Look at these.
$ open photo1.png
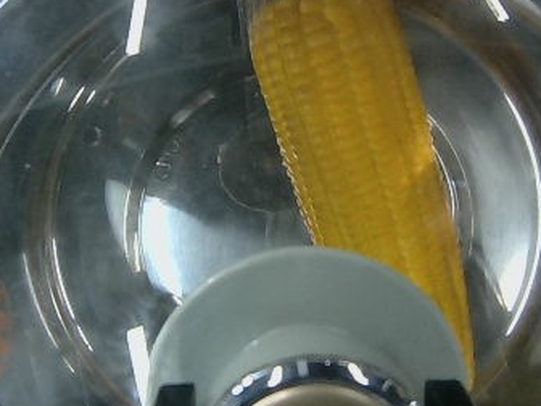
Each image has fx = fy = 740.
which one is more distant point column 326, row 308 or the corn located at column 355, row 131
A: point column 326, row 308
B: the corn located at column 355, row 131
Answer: B
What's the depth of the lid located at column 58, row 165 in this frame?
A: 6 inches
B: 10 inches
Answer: B
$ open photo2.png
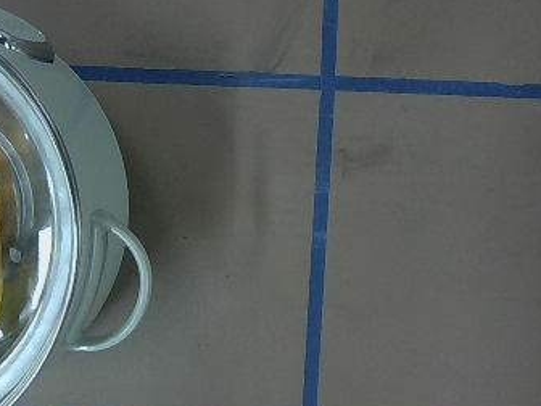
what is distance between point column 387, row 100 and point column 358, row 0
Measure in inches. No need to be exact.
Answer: 3 inches
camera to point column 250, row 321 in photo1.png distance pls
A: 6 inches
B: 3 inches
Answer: A
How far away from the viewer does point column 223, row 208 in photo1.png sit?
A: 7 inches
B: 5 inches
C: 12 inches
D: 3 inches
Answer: C
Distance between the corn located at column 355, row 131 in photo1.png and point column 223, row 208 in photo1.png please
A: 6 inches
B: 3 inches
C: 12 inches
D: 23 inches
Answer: B
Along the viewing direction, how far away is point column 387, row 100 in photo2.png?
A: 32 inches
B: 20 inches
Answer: B
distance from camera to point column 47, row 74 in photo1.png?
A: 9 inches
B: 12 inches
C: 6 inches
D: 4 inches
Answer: A
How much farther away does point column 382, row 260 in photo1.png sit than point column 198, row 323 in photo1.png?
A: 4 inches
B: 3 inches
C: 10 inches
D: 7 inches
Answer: B
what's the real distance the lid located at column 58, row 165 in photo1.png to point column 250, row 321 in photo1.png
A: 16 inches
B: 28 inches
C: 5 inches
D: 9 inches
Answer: C
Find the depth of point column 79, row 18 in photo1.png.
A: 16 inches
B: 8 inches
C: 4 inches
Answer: B
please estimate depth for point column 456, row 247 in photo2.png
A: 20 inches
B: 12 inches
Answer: A
